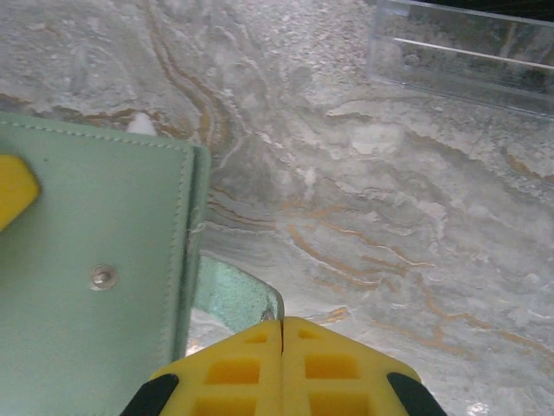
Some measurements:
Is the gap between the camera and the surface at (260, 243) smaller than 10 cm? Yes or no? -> no
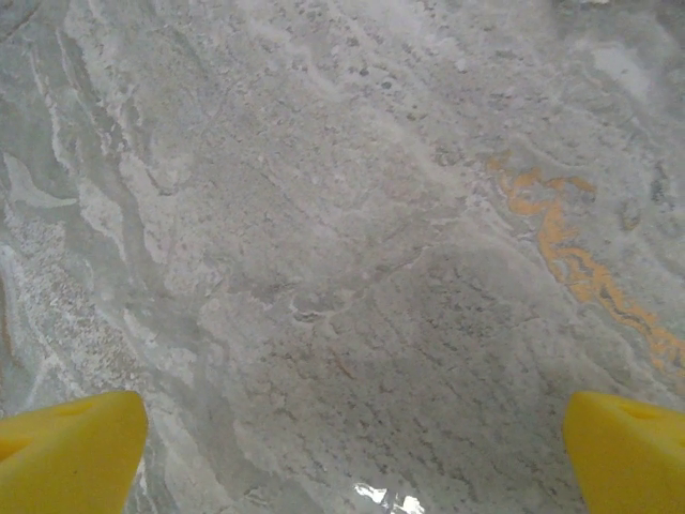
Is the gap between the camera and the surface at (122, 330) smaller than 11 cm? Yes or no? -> no
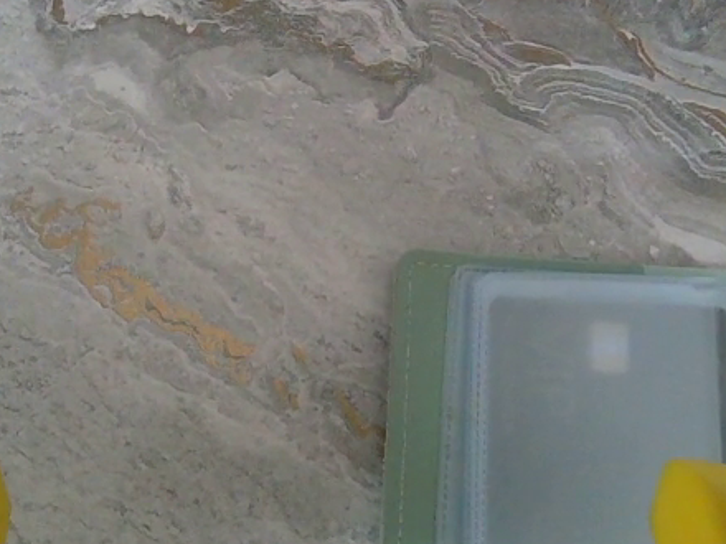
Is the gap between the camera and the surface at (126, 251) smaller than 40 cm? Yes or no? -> yes
